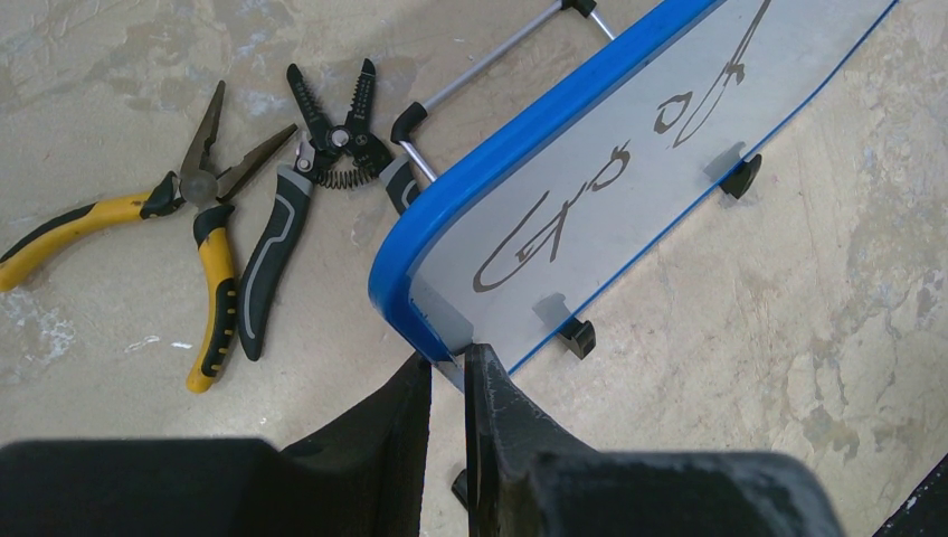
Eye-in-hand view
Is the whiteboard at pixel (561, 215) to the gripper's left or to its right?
right
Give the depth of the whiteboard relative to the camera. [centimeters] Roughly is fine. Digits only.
11
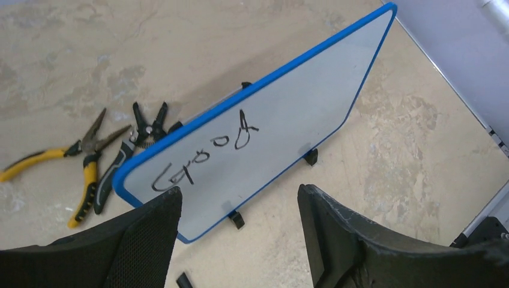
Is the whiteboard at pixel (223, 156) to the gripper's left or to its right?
left
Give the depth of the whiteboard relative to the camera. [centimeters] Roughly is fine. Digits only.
23
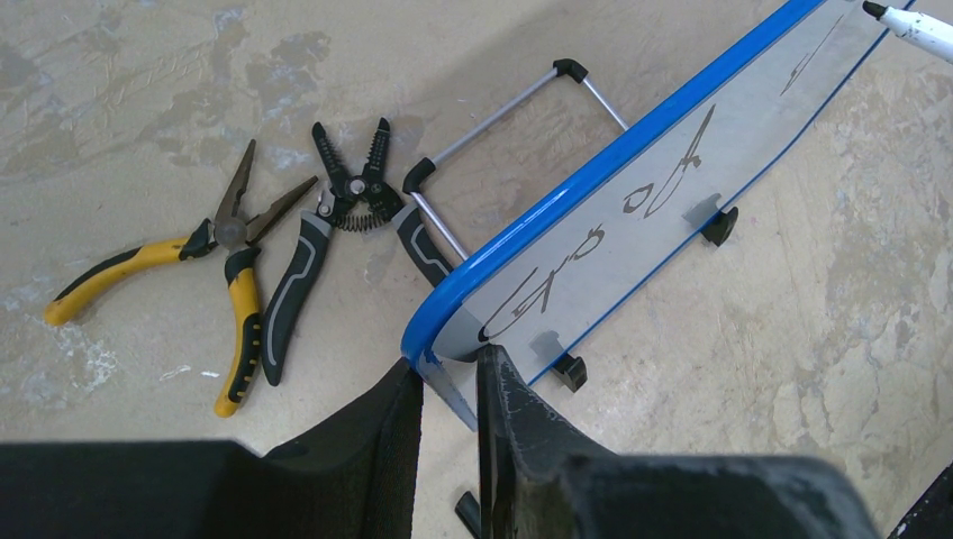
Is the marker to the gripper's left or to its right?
right
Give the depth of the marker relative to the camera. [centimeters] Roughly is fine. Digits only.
15
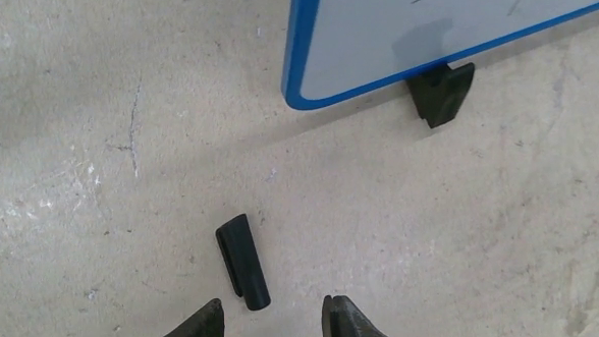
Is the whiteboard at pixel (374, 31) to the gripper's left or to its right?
right
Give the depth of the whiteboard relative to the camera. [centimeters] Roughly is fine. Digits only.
13
